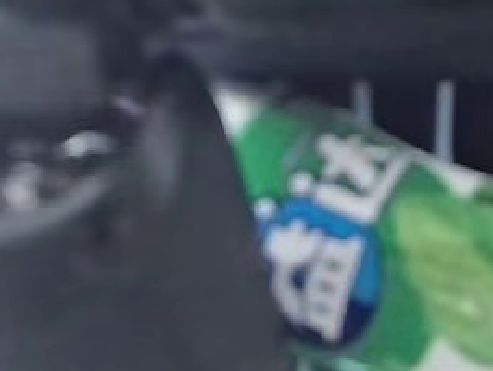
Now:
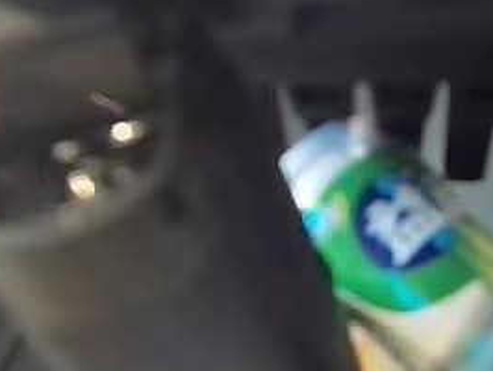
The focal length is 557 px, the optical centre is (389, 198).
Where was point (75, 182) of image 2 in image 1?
moved
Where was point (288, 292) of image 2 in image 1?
on the gripper
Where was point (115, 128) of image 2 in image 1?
moved
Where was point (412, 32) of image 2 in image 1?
on the gripper
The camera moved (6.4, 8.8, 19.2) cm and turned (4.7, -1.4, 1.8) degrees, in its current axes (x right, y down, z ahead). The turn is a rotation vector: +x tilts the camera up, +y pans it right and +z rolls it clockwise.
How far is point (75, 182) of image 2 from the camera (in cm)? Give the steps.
In image 1: it moved, so can't triangulate
Estimated depth ≈ 5.4 cm
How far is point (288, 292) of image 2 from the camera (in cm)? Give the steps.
In image 1: it moves with the camera, so can't triangulate
Estimated depth ≈ 6.5 cm
